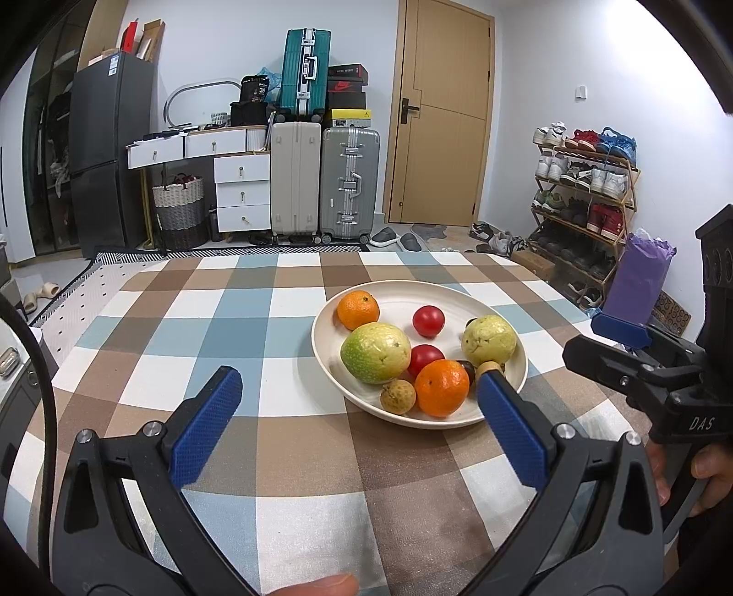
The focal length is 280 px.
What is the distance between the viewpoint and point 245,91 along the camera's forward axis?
138.7 cm

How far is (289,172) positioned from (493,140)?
86.29 inches

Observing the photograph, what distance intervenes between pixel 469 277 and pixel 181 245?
6.251ft

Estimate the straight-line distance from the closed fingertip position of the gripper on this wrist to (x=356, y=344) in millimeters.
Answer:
68

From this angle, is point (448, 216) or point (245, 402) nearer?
point (245, 402)

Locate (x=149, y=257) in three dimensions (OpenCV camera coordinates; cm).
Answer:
(-147.2, -20.9, 157.2)

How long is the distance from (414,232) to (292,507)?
7.859 feet

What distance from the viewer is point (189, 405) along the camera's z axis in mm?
70

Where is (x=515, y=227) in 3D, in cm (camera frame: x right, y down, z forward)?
(147.9, -56.7, 232.9)

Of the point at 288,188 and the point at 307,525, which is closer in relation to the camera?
the point at 307,525

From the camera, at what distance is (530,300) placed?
37.3cm

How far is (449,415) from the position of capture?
0.177 m

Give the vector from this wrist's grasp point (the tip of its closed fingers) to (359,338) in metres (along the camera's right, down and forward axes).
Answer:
(0.001, 0.002, 0.069)

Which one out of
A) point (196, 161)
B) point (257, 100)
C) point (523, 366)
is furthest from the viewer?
point (196, 161)

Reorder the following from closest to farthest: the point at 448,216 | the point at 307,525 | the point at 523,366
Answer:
the point at 307,525
the point at 523,366
the point at 448,216

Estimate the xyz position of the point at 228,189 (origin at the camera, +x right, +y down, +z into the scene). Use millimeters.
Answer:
(-850, -640, 1621)

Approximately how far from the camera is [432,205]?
2670mm

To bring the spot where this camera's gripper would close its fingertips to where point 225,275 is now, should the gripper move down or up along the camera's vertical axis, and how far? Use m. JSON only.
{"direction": "up", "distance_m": 0.052}

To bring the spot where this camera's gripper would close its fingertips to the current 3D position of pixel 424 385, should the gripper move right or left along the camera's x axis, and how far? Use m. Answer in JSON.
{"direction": "right", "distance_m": 0.045}

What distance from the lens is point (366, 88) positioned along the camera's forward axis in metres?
1.978

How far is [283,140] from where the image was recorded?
60.76 inches

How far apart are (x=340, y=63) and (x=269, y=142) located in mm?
1061

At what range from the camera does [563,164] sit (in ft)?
4.424

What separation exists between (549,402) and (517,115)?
2.857 meters

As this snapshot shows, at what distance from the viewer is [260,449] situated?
0.156m

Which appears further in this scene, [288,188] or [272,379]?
[288,188]

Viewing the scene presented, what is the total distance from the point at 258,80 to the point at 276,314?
1815 mm
